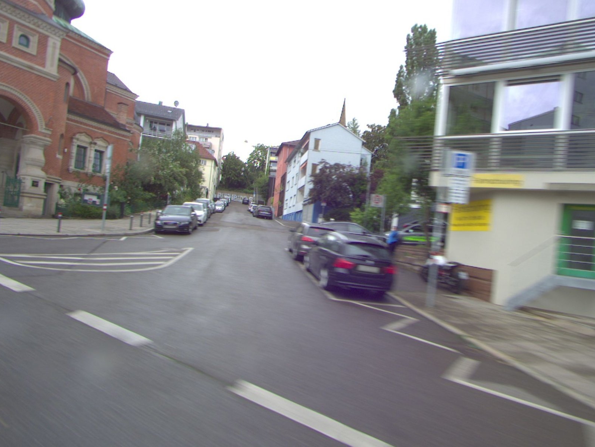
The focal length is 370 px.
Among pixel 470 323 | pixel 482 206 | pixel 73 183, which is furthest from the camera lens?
pixel 73 183

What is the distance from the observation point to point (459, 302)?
31.0 ft

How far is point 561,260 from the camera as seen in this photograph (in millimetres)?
9285

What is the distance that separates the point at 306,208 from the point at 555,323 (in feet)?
104

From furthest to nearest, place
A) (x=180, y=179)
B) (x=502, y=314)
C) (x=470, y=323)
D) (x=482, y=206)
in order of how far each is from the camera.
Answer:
1. (x=180, y=179)
2. (x=482, y=206)
3. (x=502, y=314)
4. (x=470, y=323)

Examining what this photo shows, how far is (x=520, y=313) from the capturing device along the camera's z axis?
8.73 meters

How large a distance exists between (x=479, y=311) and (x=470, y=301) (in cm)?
145

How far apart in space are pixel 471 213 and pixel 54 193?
80.3 ft

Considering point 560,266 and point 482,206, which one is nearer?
point 560,266

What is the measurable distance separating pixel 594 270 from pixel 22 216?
25633 mm

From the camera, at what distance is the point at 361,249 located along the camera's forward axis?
9.30m

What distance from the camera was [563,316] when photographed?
324 inches

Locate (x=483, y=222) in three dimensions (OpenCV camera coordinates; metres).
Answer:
(5.50, -0.01, 10.50)

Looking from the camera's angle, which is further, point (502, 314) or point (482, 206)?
point (482, 206)

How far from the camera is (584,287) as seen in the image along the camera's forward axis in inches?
318

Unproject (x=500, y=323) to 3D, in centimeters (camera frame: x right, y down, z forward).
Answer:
(429, 202, 743)

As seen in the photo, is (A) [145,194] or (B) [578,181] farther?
(A) [145,194]

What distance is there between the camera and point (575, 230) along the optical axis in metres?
10.5

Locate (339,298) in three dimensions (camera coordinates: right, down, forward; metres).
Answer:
(0.98, 1.66, 8.40)

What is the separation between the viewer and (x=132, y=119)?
113 ft

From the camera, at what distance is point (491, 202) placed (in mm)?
10236

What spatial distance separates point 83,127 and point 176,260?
21.4m

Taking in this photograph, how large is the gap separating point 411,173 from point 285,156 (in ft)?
174
